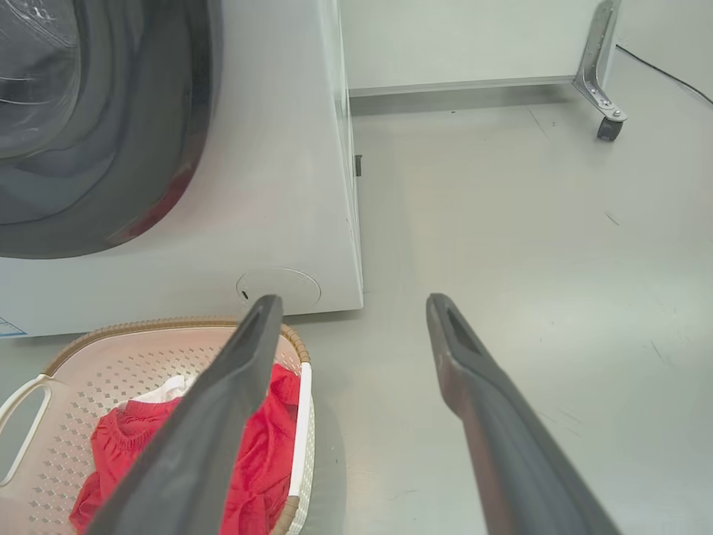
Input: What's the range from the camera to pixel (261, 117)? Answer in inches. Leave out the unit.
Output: 12
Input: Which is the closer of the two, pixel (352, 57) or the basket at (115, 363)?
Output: basket at (115, 363)
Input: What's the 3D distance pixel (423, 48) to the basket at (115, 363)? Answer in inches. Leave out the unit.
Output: 32
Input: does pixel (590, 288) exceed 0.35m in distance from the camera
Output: Yes
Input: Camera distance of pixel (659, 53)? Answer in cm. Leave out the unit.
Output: 103
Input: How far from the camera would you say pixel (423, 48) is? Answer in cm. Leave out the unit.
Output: 82
